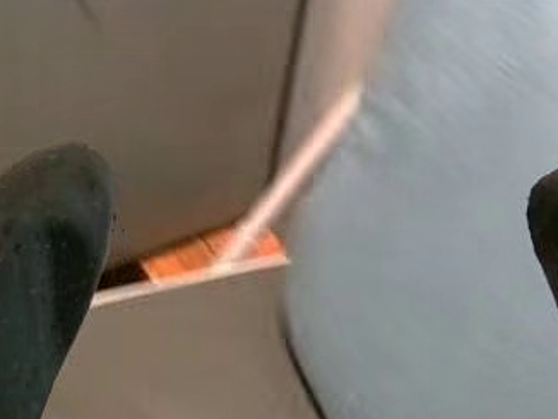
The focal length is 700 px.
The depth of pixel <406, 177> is 39.0 cm.
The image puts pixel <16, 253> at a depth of 7.0 cm.
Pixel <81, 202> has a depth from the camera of 8.7 cm.
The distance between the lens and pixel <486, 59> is 34.5 cm.
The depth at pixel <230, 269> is 61.6 cm.
